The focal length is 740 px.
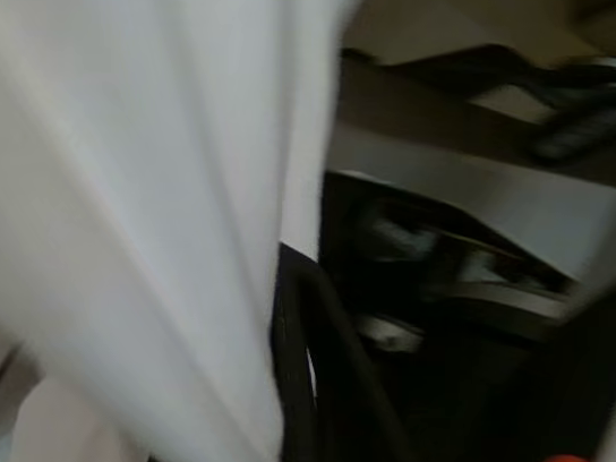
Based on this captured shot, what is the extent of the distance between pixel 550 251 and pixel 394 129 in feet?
0.580

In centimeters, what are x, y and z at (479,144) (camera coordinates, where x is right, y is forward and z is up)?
(14.6, 69.4, 7.4)

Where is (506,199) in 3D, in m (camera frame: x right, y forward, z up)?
(0.171, 0.693, 0.025)

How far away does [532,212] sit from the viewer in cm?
69.8

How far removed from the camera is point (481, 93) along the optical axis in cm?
69.4

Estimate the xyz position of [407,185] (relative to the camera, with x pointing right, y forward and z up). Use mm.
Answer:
(82, 666, 38)

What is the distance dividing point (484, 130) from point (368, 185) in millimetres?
118

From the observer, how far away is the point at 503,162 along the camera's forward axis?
69.8cm

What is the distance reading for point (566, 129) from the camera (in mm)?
414

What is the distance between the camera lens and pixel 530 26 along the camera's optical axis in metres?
1.126

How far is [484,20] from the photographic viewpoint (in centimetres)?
109.3

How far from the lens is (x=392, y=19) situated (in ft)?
3.377

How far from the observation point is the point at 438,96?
0.687 m

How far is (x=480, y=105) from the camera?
70.0 cm
